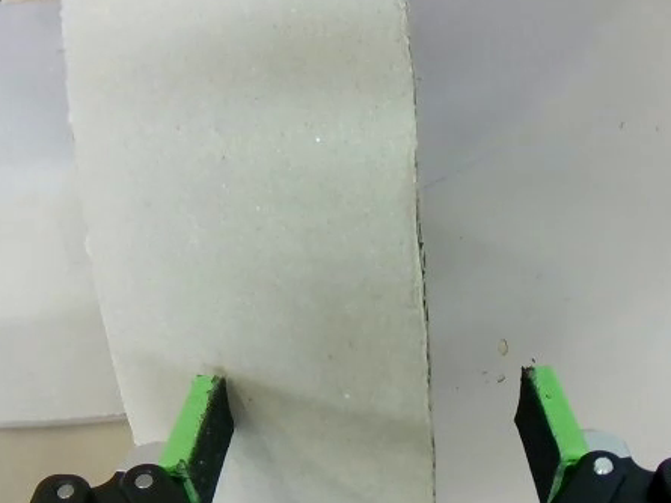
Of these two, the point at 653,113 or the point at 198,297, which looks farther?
the point at 653,113

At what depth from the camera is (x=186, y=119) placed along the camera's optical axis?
12.8cm

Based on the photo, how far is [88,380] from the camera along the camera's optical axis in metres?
0.296

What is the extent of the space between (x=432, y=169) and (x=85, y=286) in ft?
0.655

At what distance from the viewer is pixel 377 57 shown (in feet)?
0.351

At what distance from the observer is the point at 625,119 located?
28.2 centimetres

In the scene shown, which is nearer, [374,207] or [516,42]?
[374,207]

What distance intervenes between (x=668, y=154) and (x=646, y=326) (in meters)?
0.108

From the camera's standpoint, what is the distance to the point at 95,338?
0.953 ft

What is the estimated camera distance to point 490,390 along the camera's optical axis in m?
0.309

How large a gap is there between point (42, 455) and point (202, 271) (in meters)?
0.233

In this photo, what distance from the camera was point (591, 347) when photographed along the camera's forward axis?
0.308 meters

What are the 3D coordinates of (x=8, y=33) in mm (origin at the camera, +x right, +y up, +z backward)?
(-184, 120, -253)

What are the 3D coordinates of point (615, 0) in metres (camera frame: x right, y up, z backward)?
(0.163, 0.145, -0.268)

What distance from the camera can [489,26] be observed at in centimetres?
26.9

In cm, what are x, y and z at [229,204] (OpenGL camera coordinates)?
(-2.5, 1.1, -13.0)

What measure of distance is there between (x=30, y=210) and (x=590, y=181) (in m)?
0.315

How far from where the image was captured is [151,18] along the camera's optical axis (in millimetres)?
125

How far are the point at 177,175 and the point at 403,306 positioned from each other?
65mm

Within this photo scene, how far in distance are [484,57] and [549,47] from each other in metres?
0.040

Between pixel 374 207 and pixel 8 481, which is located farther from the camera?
pixel 8 481
